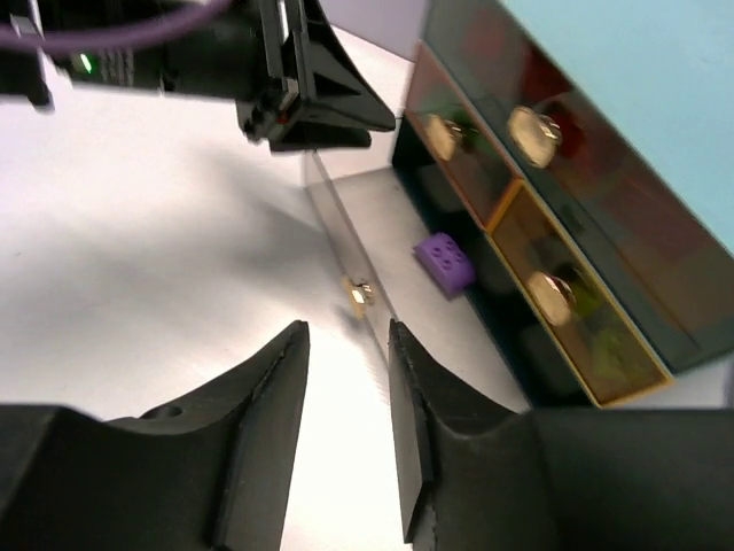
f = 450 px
point (436, 316) z distance from camera	43.6 cm
point (626, 372) z distance from camera	28.7 cm
point (368, 413) z distance from camera	38.2 cm
point (228, 439) z distance from camera	6.4 cm
